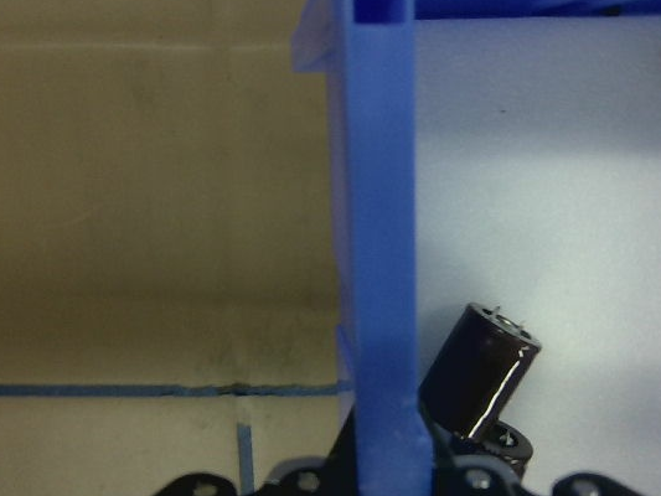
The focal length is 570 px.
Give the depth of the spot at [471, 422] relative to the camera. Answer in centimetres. 27 centimetres
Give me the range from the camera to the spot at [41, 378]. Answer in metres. 0.41 metres
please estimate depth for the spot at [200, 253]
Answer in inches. 15 inches
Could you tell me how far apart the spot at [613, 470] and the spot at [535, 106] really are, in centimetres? 21 centimetres
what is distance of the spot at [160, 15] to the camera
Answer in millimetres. 334 millimetres
